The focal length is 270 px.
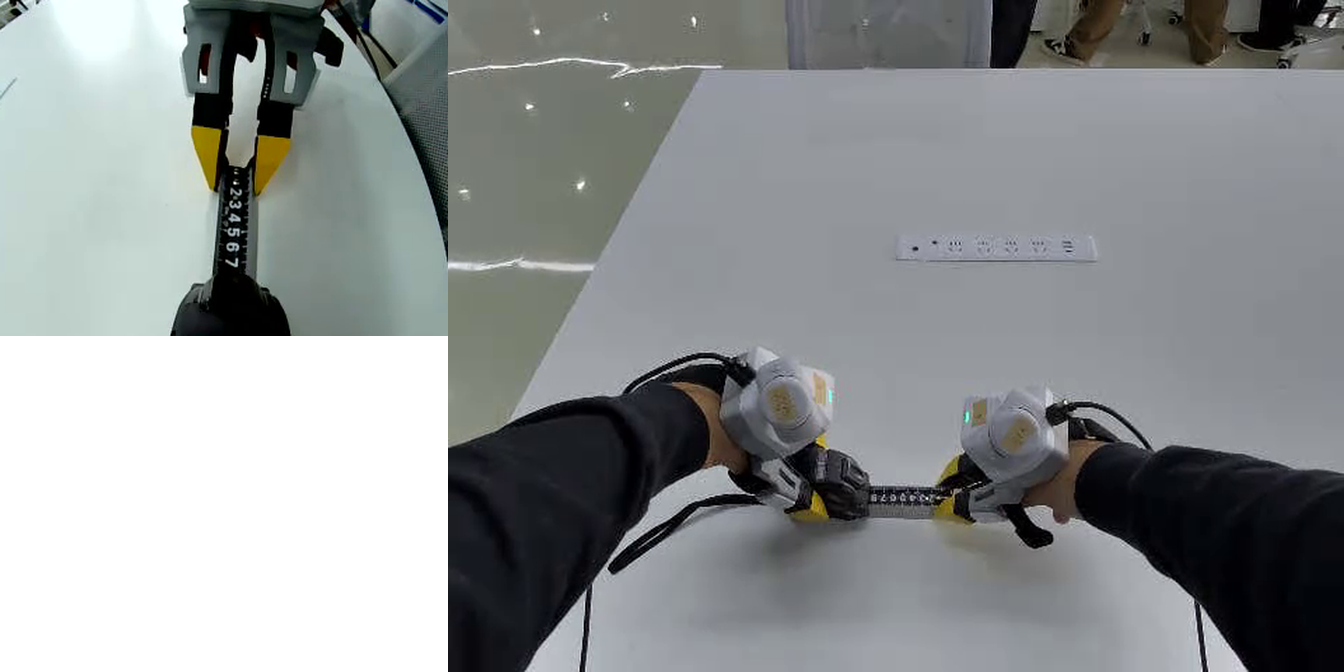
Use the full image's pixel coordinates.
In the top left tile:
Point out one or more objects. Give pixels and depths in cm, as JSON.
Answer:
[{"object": "blade", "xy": [234, 231], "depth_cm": 17.4}]

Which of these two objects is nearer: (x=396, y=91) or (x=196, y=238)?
(x=196, y=238)

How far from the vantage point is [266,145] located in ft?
0.575

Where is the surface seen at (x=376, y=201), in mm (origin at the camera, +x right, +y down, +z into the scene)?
(127, 23, 200)

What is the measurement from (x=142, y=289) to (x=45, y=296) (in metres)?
0.081

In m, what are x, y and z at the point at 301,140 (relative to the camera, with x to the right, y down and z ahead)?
(0.069, -0.027, 0.238)

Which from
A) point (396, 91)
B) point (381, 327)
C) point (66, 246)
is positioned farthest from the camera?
point (396, 91)

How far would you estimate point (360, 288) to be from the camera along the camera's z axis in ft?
0.509

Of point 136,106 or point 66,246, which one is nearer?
point 66,246

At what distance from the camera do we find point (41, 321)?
0.138 metres

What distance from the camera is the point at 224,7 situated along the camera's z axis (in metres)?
0.150

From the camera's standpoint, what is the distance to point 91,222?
7.41 inches

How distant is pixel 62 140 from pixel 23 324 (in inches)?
7.10

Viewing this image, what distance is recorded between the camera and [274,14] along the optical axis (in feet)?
0.489

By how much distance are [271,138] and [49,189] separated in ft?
0.641

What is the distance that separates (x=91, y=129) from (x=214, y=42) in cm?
15.9

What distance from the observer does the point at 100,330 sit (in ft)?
0.455

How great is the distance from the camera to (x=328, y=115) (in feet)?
0.866
